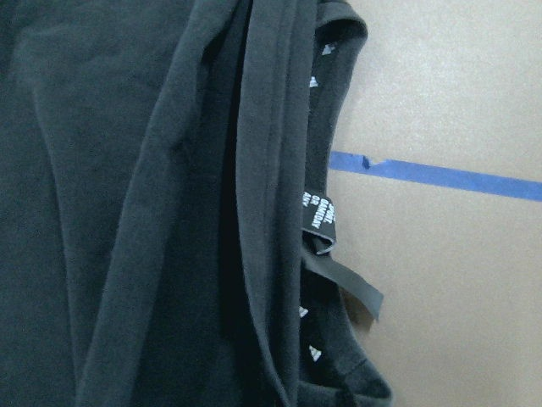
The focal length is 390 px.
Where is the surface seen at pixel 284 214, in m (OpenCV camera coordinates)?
(0.005, 0.005, 0.167)

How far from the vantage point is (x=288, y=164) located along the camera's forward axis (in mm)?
173

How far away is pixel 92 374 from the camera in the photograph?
0.473ft

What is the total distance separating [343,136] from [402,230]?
5.6 centimetres

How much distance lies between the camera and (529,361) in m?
0.173

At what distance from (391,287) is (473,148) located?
0.083m

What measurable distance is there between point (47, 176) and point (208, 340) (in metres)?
0.108

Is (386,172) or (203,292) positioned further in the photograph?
(386,172)

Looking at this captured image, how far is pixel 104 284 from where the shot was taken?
0.170 meters

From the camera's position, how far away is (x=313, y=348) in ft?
0.563

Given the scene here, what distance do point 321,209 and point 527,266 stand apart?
0.101 m

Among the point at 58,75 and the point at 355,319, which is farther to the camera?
the point at 58,75

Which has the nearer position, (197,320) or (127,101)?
(197,320)

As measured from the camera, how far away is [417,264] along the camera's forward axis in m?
0.184

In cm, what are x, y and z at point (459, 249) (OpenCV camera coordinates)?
(8.9, 2.3, 18.6)

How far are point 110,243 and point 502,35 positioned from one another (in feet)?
0.757

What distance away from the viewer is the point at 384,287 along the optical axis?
0.597 ft

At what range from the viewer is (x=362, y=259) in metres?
0.185

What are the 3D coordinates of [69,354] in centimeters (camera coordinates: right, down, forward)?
(-8.6, 6.5, 16.6)

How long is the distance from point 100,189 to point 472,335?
0.182m

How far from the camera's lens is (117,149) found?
187mm
